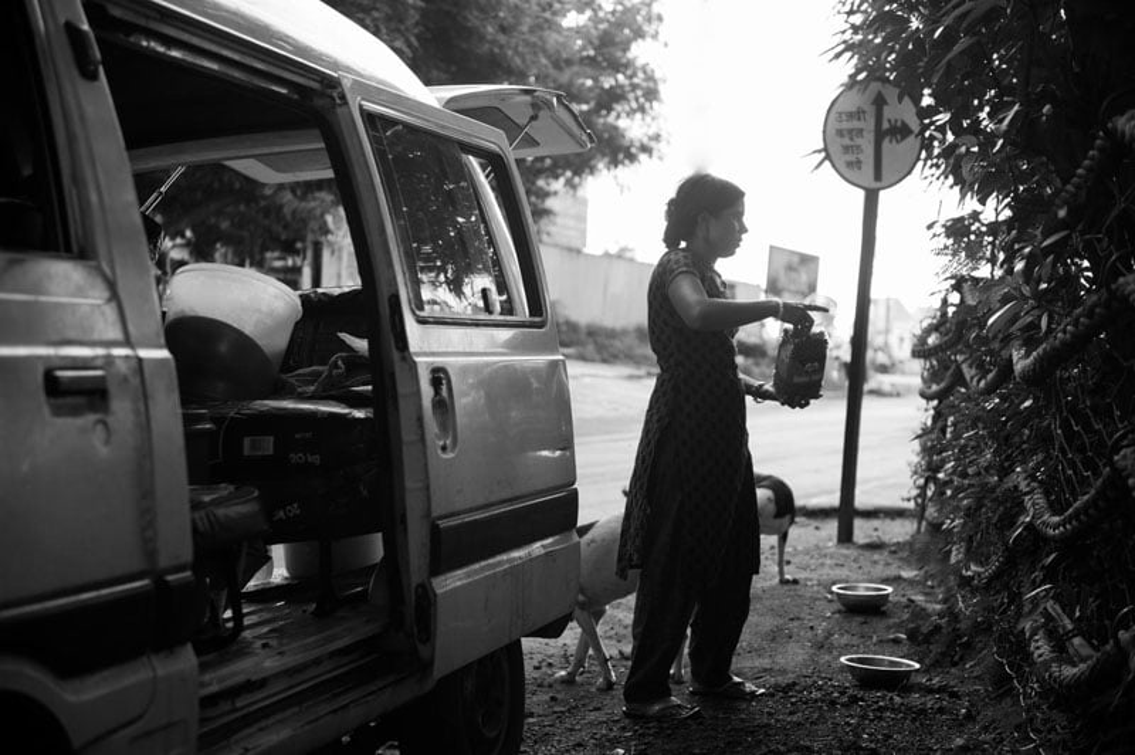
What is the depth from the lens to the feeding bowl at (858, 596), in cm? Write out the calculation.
Opposite edges: (830, 590), (892, 593)
True size across the line of sight ≈ 31.8 cm
Size in the image = √((892 − 830)² + (593 − 590)²) = 62 px
Focal length ≈ 1190 px
Distance = focal length × true size ÷ size in the image = 1190 × 31.8 ÷ 62 = 610.4 cm
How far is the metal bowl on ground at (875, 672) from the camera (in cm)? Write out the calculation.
Opposite edges: (840, 664), (920, 668)
True size across the line of sight ≈ 31.9 cm
Size in the image = √((920 − 840)² + (668 − 664)²) = 80 px
Distance = focal length × true size ÷ size in the image = 1190 × 31.9 ÷ 80 = 474.5 cm
